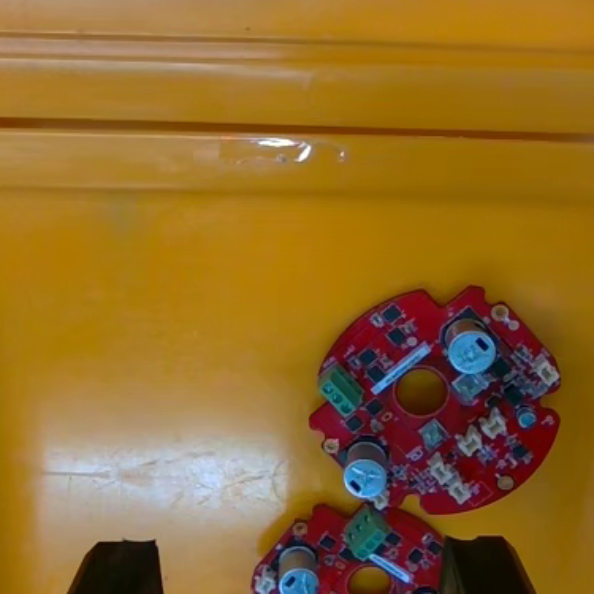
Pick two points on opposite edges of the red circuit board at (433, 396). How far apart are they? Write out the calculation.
Actual size ≈ 9.0 cm
Endpoints: (360, 318), (517, 485)
Apparent size = sqrt((517 - 360)^2 + (485 - 318)^2) = 229 px
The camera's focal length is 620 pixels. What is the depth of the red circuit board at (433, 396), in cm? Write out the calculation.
Depth = focal length * actual size / apparent size = 620 * 9.0 / 229 = 24.4 cm
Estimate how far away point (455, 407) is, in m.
0.237
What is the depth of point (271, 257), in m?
0.229
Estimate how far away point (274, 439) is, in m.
0.256
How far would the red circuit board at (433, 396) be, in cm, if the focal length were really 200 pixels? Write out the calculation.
Depth = focal length * actual size / apparent size = 200 * 9.0 / 229 = 7.9 cm
